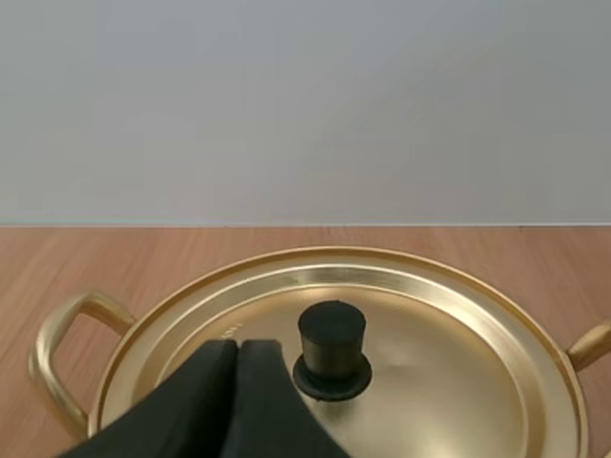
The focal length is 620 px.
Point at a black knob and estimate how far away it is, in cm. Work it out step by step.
Location: (331, 369)
Edges: (332, 301), (332, 399)
Apparent span = 399 - 301 = 98 px
Physical span ≈ 3.2 cm
Depth = focal length × physical span / apparent span = 620 × 3.2 / 98 = 20.2 cm
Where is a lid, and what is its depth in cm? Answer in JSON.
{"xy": [468, 420], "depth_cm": 19.6}
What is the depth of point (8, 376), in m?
0.32
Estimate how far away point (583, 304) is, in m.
0.35
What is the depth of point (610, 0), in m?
0.36
